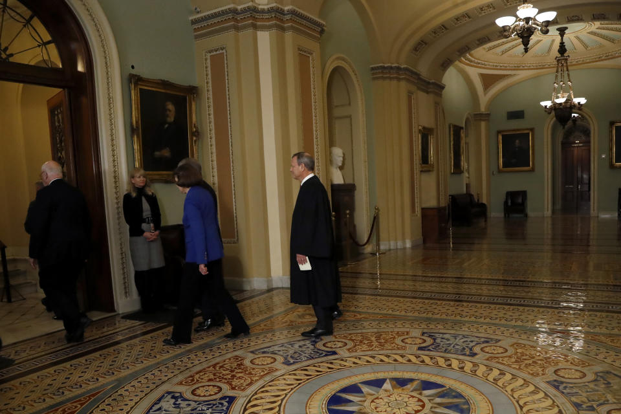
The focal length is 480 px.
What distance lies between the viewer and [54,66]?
5.20 meters

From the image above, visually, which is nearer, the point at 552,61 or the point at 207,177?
the point at 207,177

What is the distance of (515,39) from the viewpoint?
1328 centimetres

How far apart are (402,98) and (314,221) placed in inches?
262

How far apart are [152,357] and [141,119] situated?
308cm

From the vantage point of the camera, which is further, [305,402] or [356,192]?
[356,192]

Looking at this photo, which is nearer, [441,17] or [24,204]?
[24,204]

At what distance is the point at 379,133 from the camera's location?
9.69 metres

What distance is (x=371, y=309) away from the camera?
16.5ft

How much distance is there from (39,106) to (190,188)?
15.7 feet

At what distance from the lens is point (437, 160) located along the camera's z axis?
11.5 metres

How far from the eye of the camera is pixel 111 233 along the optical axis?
17.6ft

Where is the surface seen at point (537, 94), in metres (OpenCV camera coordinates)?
(7.75, -3.85, 16.23)

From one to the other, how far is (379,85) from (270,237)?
15.3ft

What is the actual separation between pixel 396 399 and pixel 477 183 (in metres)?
15.2

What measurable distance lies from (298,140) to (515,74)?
12349 mm

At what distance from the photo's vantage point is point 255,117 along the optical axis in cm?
626

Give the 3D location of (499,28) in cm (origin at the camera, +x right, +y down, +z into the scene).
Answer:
(410, -386, 1031)

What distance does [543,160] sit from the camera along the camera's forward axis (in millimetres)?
16297

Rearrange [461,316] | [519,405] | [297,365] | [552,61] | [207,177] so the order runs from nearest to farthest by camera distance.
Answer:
1. [519,405]
2. [297,365]
3. [461,316]
4. [207,177]
5. [552,61]

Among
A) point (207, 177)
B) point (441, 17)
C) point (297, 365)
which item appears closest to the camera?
point (297, 365)

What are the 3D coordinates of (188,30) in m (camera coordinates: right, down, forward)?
(-1.67, -2.42, 6.53)

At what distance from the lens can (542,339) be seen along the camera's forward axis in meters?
3.84
